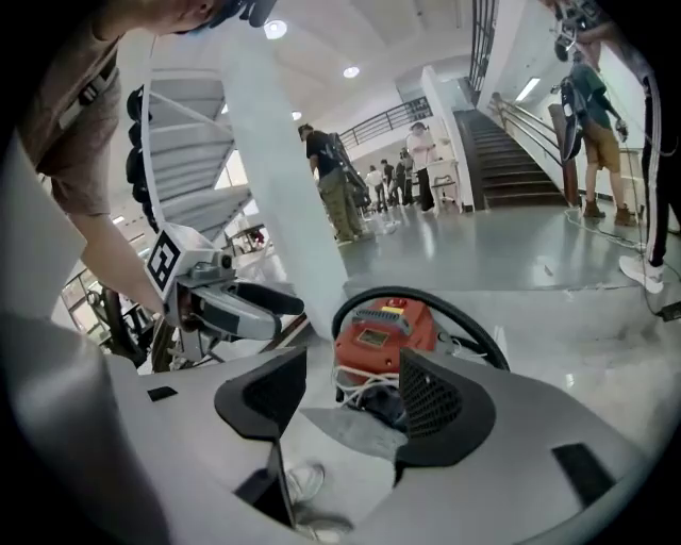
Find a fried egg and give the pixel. Not in view
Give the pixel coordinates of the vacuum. (383, 334)
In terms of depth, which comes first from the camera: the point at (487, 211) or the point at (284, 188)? point at (284, 188)
